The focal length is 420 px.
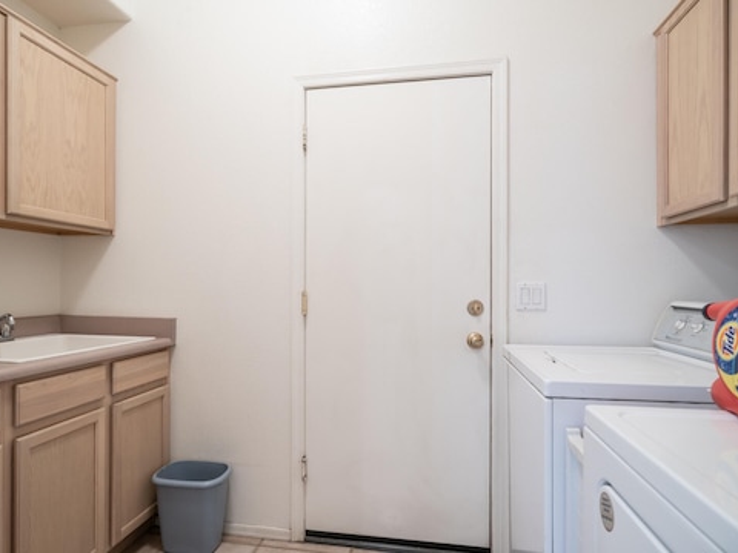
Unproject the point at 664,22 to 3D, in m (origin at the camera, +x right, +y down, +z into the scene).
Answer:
(1.10, -0.96, 1.70)

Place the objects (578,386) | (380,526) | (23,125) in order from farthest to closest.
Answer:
1. (380,526)
2. (23,125)
3. (578,386)

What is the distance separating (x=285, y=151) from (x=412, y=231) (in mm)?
694

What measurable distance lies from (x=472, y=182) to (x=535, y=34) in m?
0.66

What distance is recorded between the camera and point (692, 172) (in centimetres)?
155

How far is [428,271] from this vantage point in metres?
1.87

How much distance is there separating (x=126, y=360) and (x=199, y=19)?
1.62 m

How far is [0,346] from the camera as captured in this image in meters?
1.66

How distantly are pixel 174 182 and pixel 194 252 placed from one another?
1.19 ft

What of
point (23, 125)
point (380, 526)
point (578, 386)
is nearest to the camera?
point (578, 386)

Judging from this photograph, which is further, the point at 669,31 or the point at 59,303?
the point at 59,303

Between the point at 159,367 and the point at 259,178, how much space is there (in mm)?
992

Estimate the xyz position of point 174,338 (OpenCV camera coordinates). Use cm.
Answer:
(-94, 30, 198)

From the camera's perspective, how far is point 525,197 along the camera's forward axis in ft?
6.04

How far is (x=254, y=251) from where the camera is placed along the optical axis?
1.95 meters

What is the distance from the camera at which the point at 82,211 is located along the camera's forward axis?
1823 mm

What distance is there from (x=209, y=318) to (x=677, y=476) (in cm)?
181

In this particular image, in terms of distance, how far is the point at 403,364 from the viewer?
188 centimetres

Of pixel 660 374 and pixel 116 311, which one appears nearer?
pixel 660 374

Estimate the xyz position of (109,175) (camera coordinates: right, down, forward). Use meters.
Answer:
(-1.27, -0.49, 1.97)

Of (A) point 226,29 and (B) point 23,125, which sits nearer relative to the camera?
(B) point 23,125

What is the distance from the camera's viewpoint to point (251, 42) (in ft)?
6.41

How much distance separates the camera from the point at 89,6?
74.8 inches
